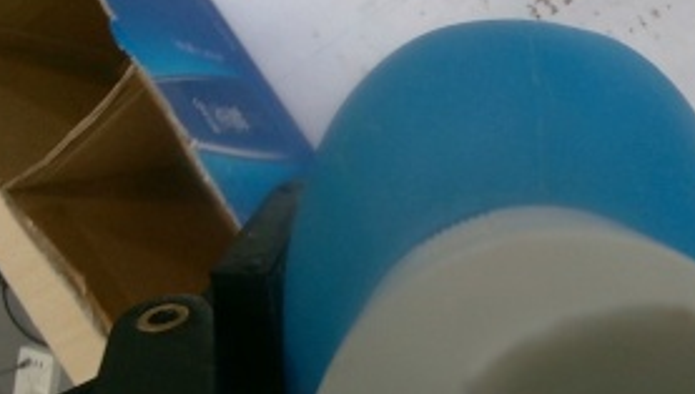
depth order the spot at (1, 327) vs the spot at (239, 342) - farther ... The spot at (1, 327)
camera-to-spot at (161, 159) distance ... 39.8 cm
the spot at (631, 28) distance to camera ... 34.8 cm
